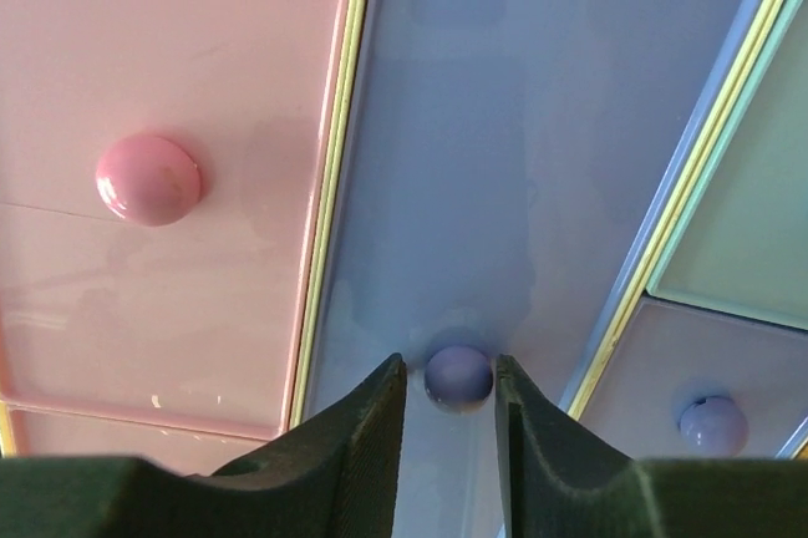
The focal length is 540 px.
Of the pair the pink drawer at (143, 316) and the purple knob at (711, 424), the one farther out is the purple knob.
